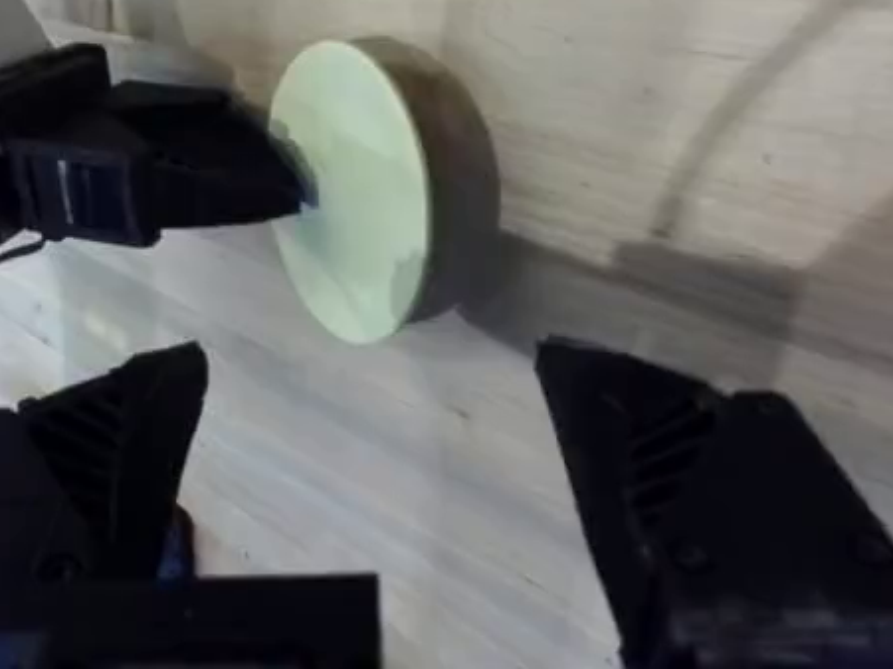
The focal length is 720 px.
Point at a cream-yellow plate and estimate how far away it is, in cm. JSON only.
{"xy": [355, 236], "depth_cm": 27.4}
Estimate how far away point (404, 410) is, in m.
0.32
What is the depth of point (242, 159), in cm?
28.8
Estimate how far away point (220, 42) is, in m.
0.32
